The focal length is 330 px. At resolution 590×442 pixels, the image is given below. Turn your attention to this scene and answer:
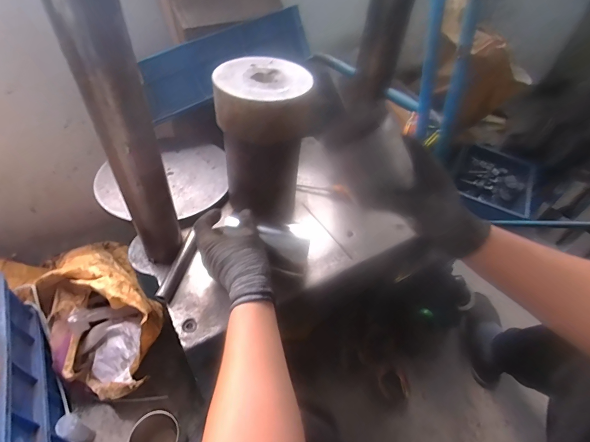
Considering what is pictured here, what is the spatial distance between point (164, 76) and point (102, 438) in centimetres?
80.6

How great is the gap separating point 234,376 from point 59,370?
63.9 cm

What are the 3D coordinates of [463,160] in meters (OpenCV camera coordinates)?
(0.667, -0.240, 1.301)

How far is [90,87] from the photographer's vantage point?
34.0 centimetres

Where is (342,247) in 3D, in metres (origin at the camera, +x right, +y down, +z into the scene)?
(0.088, 0.049, 0.605)

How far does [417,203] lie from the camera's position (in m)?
0.376

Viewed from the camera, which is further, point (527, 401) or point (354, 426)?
point (527, 401)

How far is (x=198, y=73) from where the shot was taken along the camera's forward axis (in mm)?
696

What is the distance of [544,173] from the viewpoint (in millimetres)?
1290

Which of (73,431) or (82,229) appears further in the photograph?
(82,229)

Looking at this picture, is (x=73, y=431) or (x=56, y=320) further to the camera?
(x=56, y=320)

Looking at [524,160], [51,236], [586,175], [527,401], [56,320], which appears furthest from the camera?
[524,160]

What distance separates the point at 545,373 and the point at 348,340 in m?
0.420

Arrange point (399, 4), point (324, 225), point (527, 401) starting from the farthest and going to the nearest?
point (527, 401) > point (324, 225) > point (399, 4)

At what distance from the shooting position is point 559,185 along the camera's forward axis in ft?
4.103

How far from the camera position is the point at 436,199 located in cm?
37.0

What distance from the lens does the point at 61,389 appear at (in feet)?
2.465

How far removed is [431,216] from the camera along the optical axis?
1.245ft

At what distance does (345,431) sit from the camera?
758mm

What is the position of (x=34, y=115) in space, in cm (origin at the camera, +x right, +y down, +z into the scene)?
(-64.8, -26.2, 81.6)

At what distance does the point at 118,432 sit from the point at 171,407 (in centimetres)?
11.7

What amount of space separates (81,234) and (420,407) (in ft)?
3.670

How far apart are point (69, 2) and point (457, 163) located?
52.01 inches
